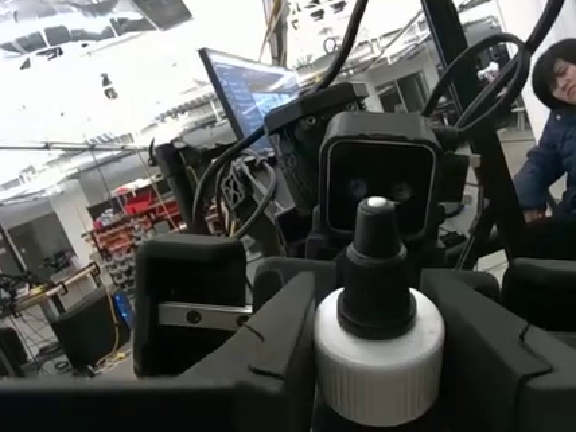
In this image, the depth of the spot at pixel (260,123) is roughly 1.053 m.
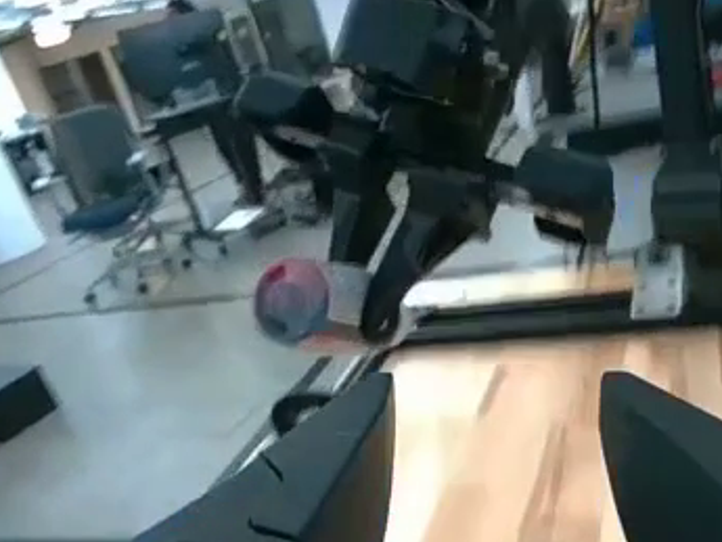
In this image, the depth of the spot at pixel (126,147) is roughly 4.106 m.
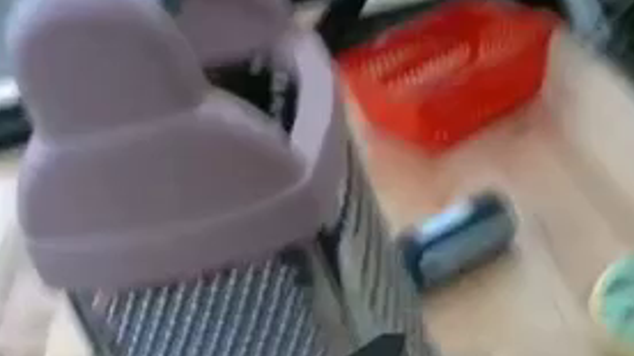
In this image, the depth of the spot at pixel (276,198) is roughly 0.184 m.
